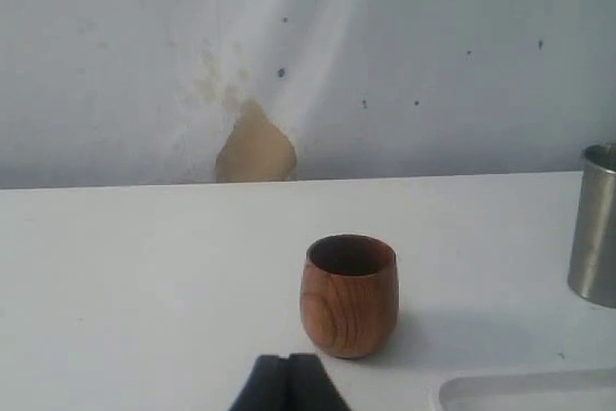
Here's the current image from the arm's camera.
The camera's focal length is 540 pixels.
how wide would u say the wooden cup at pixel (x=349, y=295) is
2.8 in

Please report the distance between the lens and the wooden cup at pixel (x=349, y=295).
14.6 in

